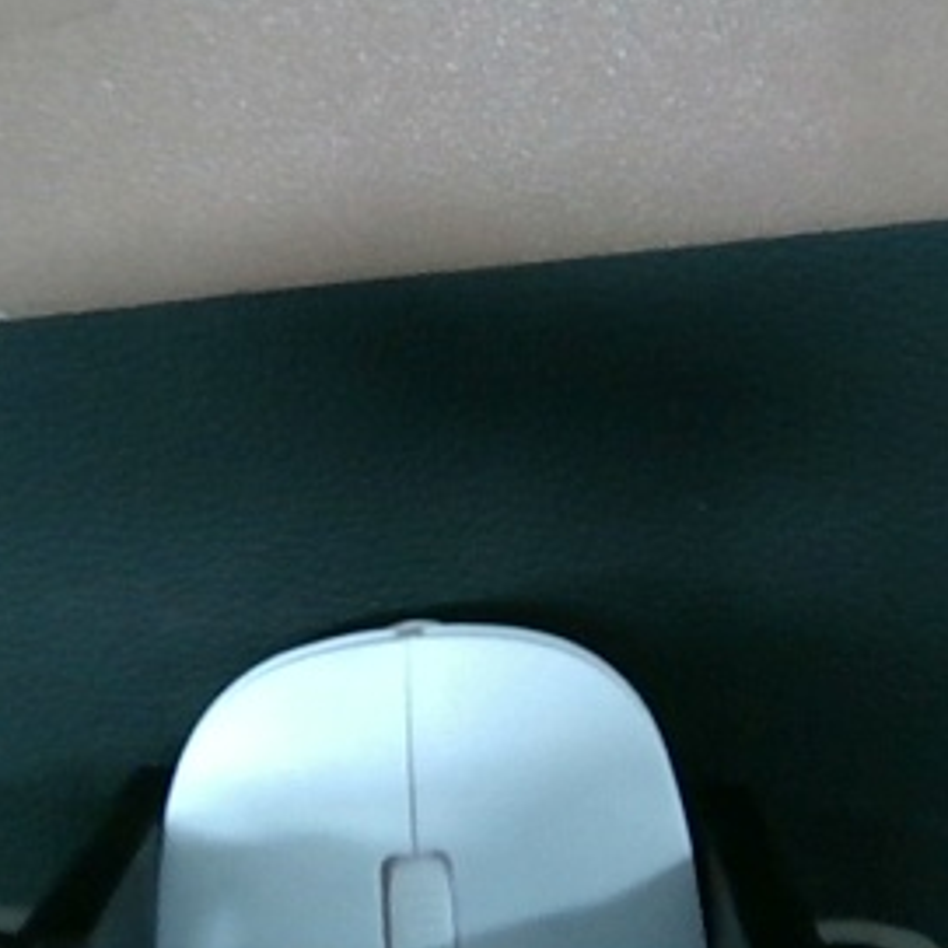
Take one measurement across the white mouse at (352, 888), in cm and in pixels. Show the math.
Actual span ~ 5.3 cm
Endpoints: (159, 888), (694, 888)
Apparent span = 694 - 159 = 535 px
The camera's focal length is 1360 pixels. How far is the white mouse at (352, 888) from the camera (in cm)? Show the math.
Distance from the camera = focal length * actual span / apparent span = 1360 * 5.3 / 535 = 13.5 cm
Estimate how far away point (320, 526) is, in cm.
15.5
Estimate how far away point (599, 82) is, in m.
0.150
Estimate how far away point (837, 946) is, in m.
0.115
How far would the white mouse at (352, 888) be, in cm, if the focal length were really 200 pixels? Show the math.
Distance from the camera = focal length * actual span / apparent span = 200 * 5.3 / 535 = 2.0 cm
